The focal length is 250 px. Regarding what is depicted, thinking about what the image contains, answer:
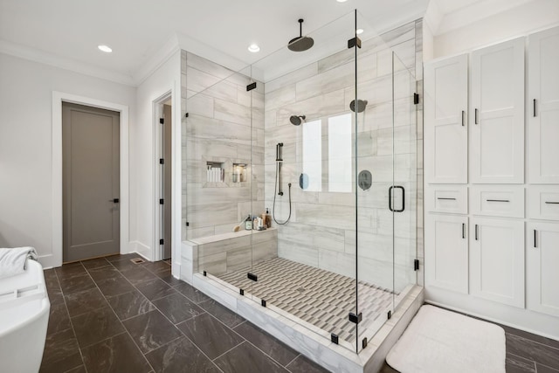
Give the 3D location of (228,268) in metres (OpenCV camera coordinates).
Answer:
(-0.59, 0.95, 2.92)

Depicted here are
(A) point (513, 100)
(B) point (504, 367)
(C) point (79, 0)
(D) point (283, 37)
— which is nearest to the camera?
(B) point (504, 367)

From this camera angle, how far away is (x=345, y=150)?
2.13 meters

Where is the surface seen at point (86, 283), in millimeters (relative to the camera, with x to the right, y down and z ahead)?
(-2223, 1114, 2898)

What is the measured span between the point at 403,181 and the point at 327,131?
0.85 m

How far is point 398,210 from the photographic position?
2266 millimetres

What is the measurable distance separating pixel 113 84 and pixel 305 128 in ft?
10.8

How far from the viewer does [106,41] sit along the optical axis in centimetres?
310

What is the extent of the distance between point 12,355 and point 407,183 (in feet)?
8.76

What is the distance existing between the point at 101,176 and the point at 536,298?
17.1 feet

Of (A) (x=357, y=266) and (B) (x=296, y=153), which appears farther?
(B) (x=296, y=153)

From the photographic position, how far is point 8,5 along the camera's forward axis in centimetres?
245

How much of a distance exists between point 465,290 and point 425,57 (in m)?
2.22

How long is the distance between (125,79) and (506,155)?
16.2 feet

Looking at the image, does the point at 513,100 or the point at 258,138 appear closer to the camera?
the point at 513,100

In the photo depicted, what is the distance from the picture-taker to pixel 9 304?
1.05 metres

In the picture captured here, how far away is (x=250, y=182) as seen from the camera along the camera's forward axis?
325cm

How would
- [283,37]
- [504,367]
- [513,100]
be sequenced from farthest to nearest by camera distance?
1. [283,37]
2. [513,100]
3. [504,367]

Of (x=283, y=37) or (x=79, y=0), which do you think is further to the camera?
(x=283, y=37)

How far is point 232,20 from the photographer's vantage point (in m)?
2.72

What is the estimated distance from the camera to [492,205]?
2115mm

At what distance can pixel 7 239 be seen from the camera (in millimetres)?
3125

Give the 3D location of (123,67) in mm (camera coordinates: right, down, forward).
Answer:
(-2331, -1776, 3771)
